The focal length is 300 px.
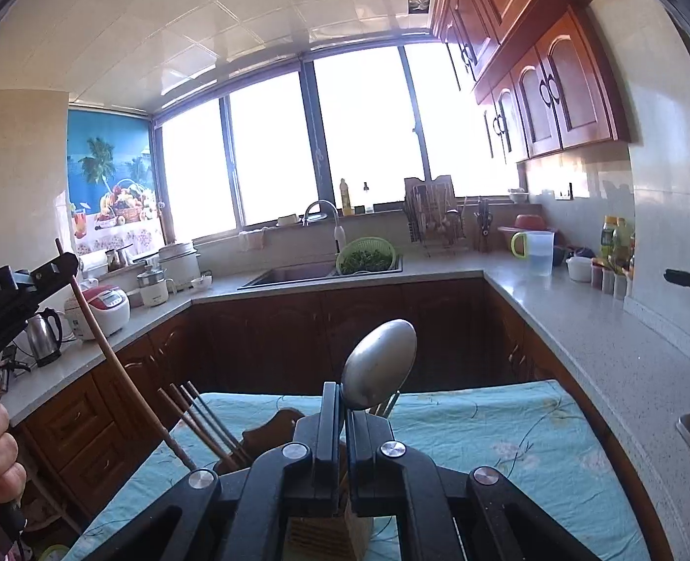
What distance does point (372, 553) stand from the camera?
0.224m

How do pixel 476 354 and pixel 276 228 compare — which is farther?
pixel 276 228

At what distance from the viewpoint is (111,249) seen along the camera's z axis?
1.433 meters

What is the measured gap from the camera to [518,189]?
151.2cm

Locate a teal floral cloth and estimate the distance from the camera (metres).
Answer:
(504, 443), 0.346 metres

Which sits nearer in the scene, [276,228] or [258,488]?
[258,488]

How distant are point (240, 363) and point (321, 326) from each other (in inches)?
19.84

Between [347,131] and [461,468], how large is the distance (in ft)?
6.601

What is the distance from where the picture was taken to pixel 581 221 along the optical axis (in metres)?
1.009

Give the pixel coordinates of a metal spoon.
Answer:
(381, 364)

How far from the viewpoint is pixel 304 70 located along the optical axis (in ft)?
5.783

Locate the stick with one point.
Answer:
(123, 375)

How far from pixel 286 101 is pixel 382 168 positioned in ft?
2.775

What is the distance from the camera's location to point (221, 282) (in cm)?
168.3

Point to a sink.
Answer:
(292,275)

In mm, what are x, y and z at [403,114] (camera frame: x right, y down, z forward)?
(393, -1126, 1802)

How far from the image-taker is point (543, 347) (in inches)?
22.39

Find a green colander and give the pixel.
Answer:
[368, 255]

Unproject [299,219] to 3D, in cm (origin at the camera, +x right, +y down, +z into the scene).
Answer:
(-27.7, -37.9, 185.0)

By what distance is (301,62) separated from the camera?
1.726 meters

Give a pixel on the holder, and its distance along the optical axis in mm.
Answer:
(327, 536), 200 mm

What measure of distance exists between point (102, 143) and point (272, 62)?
4.224ft

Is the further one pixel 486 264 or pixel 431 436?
pixel 486 264
